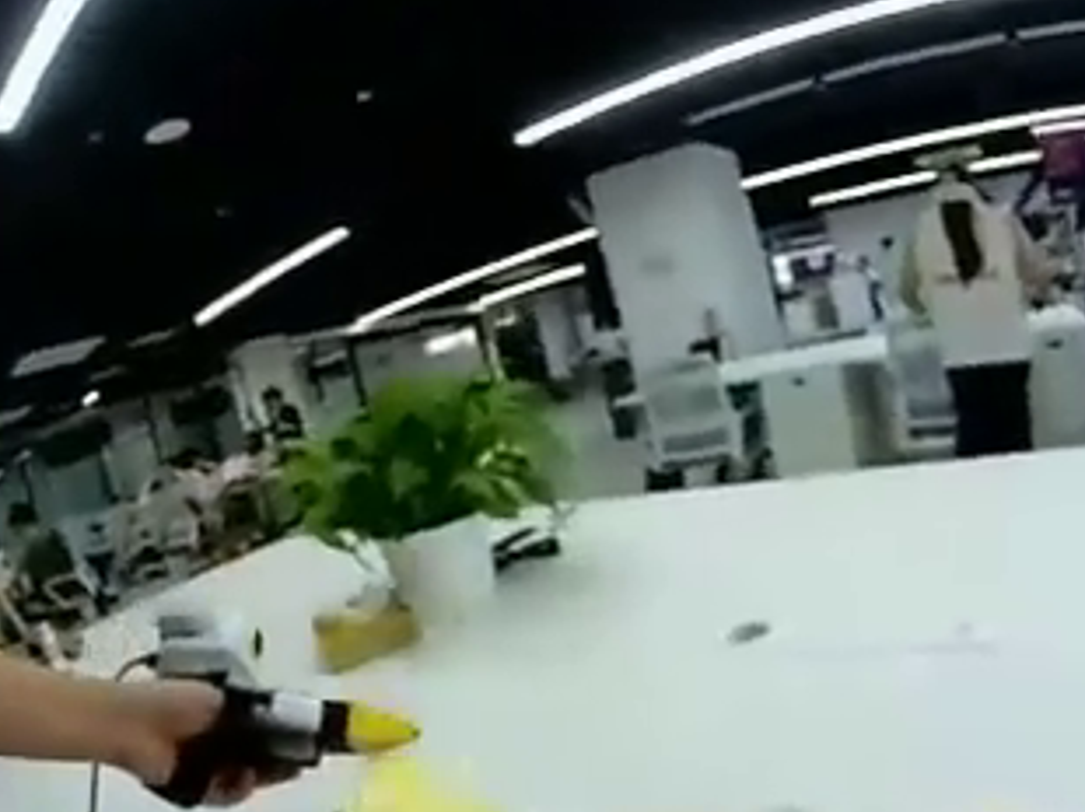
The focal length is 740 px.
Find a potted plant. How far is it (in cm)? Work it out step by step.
Position in the image: (446, 453)
Edge pixels: (375, 544), (499, 383)
Apparent span = √((499 - 375)² + (544 - 383)²) = 203 px
Physical span ≈ 26.7 cm
Depth = focal length × physical span / apparent span = 740 × 26.7 / 203 = 97.3 cm
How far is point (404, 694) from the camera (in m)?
0.767
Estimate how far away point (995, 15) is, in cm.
333.4
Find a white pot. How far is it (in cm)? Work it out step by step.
Position in the image: (446, 568)
Edge pixels: (398, 589), (491, 558)
Apparent span = √((491 - 398)² + (589 - 558)²) = 98 px
Physical span ≈ 12.8 cm
Depth = focal length × physical span / apparent span = 740 × 12.8 / 98 = 96.7 cm
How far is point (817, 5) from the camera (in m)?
3.026
